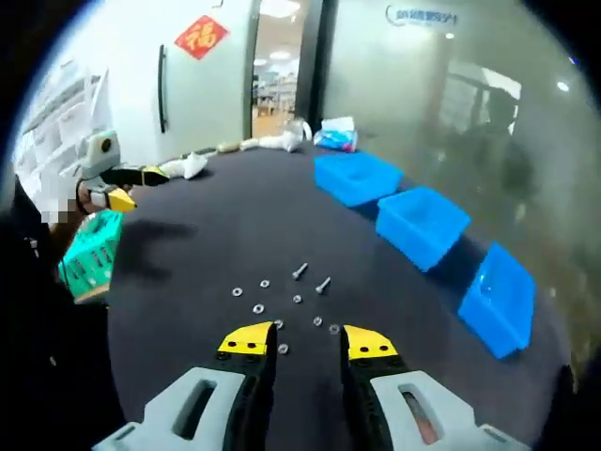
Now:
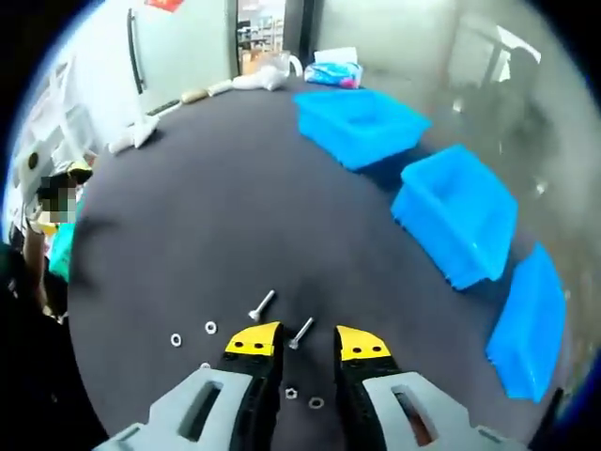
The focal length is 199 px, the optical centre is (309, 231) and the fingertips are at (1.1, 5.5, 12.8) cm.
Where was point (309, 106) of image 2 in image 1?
[319, 165]
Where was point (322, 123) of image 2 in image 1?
[329, 176]
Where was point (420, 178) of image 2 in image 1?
[394, 207]
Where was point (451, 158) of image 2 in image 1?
[419, 194]
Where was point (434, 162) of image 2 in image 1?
[403, 196]
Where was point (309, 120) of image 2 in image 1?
[320, 175]
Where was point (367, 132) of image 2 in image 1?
[360, 181]
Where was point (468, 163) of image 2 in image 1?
[432, 196]
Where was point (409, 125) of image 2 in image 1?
[390, 176]
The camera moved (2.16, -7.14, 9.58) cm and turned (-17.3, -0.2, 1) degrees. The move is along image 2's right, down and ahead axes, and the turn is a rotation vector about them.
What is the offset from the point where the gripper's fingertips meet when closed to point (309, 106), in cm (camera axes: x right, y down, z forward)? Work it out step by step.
In image 1: (319, 165)
Lens distortion: too large to triangulate
Estimated depth ≈ 20.4 cm
Right of the camera ≈ 0.0 cm
Down from the camera ≈ -14.9 cm
From the fingertips = (right, down, depth) - fingertips = (0.0, -14.9, 20.4) - (1.1, 5.5, 12.8) = (-1.1, -20.4, 7.6) cm
Between the fingers? no
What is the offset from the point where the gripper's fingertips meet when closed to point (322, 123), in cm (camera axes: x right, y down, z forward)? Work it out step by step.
In image 1: (329, 176)
Lens distortion: too large to triangulate
Estimated depth ≈ 20.8 cm
Right of the camera ≈ 1.5 cm
Down from the camera ≈ -12.6 cm
From the fingertips = (right, down, depth) - fingertips = (1.5, -12.6, 20.8) - (1.1, 5.5, 12.8) = (0.4, -18.1, 8.0) cm
Between the fingers? no
